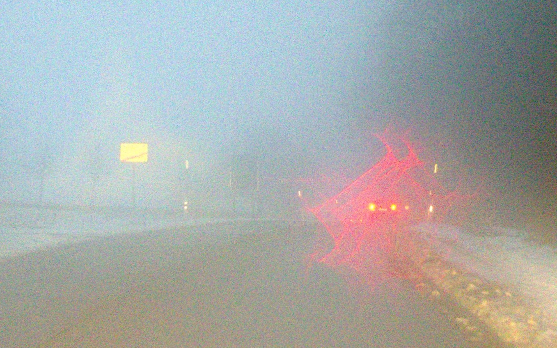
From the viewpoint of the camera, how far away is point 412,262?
2221 centimetres

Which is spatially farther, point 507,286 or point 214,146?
point 214,146

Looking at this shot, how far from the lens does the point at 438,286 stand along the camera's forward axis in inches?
692

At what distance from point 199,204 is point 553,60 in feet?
108

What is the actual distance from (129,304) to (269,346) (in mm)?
3871

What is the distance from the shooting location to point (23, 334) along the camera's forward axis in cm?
1222

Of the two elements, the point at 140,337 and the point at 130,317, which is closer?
the point at 140,337

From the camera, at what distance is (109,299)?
16084mm

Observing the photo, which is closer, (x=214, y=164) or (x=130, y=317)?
(x=130, y=317)

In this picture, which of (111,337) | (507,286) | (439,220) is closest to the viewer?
(111,337)

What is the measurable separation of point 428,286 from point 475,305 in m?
3.87

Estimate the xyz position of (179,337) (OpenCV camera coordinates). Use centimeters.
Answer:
(-87, 144, 1243)

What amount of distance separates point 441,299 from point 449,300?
0.12 metres

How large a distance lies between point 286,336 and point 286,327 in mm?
495

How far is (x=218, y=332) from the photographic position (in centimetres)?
1295

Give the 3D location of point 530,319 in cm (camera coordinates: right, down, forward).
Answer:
(221, 126, 1237)

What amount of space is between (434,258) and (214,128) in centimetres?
2465

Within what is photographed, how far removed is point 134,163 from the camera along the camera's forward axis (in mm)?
44918

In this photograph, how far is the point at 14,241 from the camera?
26.5m

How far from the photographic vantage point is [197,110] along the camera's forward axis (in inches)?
1770

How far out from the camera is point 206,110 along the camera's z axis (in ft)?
148

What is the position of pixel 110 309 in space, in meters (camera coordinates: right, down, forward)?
(-1.78, 1.42, 14.87)

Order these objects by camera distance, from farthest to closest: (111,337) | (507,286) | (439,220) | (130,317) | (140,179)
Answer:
(439,220) > (140,179) > (507,286) > (130,317) > (111,337)
